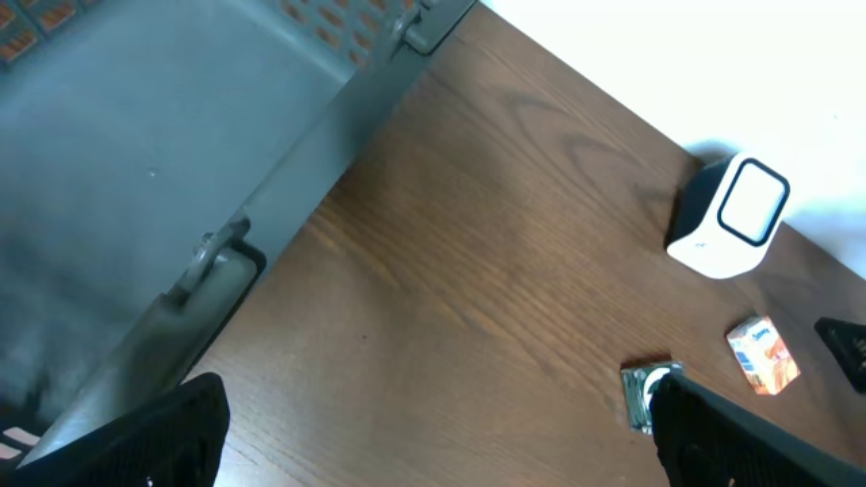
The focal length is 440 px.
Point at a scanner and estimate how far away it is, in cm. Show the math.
Location: (731, 217)
Edges: (700, 270), (756, 158)
Size in the image = √((756 − 700)² + (270 − 158)²) = 125 px
Physical size ≈ 13.6 cm
Depth = focal length × physical size ÷ size in the image = 440 × 13.6 ÷ 125 = 47.9 cm
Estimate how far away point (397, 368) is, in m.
0.391
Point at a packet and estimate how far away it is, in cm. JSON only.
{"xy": [761, 355], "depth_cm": 48.8}
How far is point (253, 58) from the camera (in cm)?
41.6
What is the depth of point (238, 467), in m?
0.336
